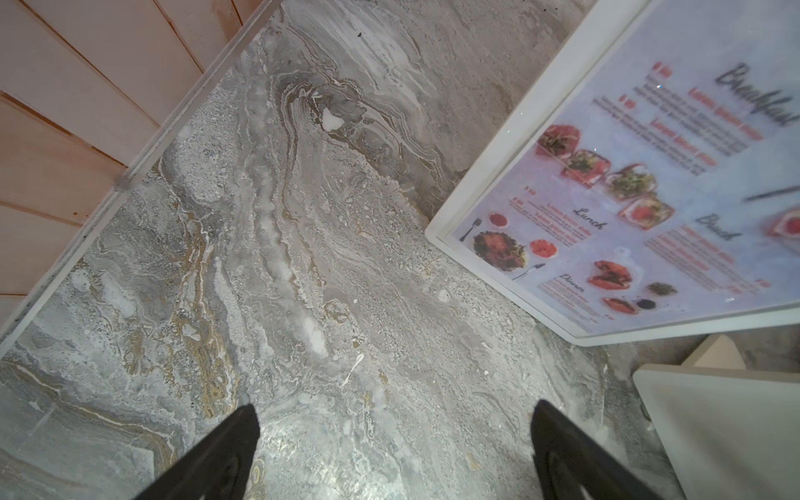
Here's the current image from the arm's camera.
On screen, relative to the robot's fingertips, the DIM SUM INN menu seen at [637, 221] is higher.
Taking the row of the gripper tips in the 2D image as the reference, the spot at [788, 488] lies below it.
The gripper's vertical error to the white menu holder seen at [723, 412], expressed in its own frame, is 3.8 in down.
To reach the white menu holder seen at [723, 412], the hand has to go right.
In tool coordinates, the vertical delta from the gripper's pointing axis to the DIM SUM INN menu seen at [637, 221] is 1.6 in up.
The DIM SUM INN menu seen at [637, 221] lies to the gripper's right.
